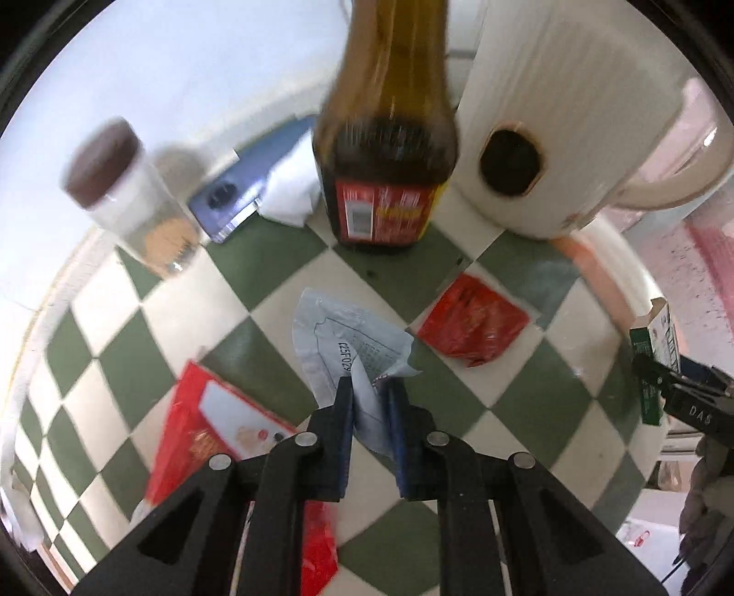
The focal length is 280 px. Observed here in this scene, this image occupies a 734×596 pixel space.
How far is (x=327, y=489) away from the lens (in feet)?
0.203

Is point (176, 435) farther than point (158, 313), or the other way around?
point (158, 313)

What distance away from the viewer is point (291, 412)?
0.154 metres

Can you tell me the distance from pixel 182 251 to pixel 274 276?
0.078 meters

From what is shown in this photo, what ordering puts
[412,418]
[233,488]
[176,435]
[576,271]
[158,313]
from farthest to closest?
1. [576,271]
2. [158,313]
3. [176,435]
4. [412,418]
5. [233,488]

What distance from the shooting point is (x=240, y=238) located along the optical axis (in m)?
0.189

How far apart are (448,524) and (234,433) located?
0.454 ft

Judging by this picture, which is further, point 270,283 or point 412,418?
point 270,283

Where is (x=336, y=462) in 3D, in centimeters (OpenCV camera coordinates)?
(-1.0, 4.3, 7.0)

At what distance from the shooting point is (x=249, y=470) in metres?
0.065

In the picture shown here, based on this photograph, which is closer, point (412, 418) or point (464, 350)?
point (412, 418)

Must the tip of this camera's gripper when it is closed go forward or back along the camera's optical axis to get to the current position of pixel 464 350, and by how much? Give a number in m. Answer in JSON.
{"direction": "forward", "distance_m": 0.041}

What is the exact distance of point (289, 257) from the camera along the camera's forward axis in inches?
7.34

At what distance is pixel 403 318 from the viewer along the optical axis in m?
0.179

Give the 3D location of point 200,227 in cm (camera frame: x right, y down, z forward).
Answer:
(-13.8, -6.7, 18.8)

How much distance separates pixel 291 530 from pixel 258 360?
13.2 centimetres

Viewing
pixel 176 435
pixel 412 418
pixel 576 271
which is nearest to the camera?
pixel 412 418

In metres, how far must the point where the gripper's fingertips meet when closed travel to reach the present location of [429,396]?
0.054

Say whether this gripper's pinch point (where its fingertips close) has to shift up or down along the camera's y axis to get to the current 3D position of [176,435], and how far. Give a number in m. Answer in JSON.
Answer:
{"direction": "down", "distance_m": 0.046}

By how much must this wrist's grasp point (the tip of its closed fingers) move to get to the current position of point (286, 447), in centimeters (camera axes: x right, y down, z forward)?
(-2.4, 0.5, -6.0)

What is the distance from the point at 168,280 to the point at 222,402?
0.110 m

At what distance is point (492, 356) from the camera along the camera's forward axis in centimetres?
17.1

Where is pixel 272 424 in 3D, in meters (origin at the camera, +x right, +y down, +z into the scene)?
(-0.057, 0.066, 0.144)

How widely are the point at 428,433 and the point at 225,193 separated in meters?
0.224

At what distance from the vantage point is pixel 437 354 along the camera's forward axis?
174 mm

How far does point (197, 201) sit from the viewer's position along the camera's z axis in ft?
0.626

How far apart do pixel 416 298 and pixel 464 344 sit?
4.3 cm
